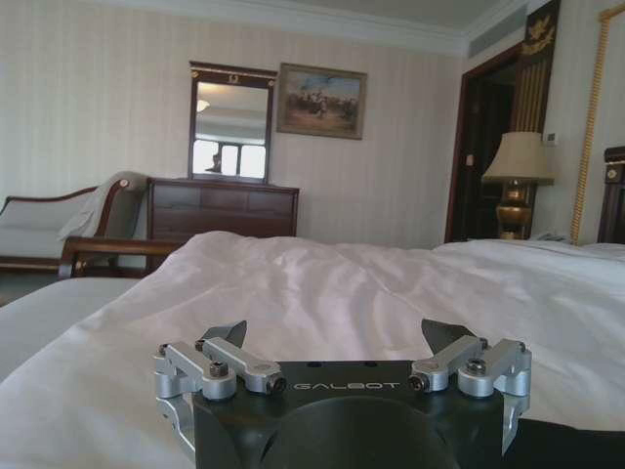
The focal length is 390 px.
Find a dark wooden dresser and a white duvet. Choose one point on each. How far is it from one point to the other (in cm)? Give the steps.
Dark wooden dresser: pixel (186, 207), depth ≈ 295.2 cm
White duvet: pixel (315, 302), depth ≈ 65.4 cm
Offset across the image ≈ 104.7 cm
Depth offset = 295.2 - 65.4 = 229.8 cm
Distance = sqrt(offset across the image^2 + depth offset^2) = sqrt(104.7^2 + 229.8^2) = 252.5 cm
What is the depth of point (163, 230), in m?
2.941
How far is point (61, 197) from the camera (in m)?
3.147
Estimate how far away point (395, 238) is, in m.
3.793
